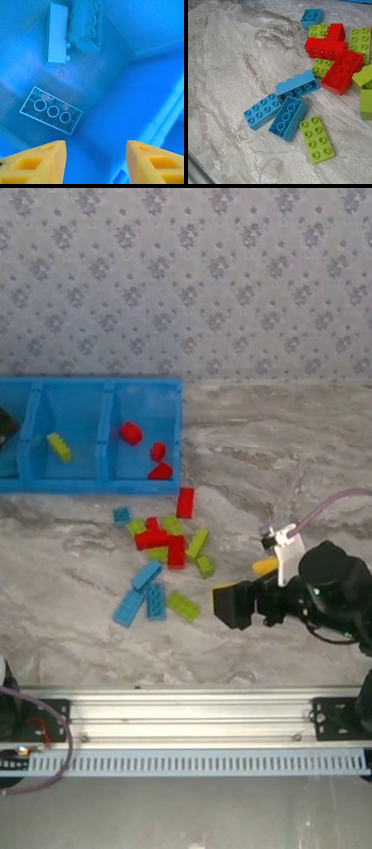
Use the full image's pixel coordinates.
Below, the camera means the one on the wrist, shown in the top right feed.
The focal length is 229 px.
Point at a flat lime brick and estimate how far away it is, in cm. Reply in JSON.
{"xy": [317, 138], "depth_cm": 32.0}
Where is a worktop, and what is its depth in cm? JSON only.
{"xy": [219, 65], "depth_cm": 50.3}
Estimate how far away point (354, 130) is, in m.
0.31
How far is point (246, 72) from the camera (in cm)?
45.4
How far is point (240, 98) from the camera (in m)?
0.43
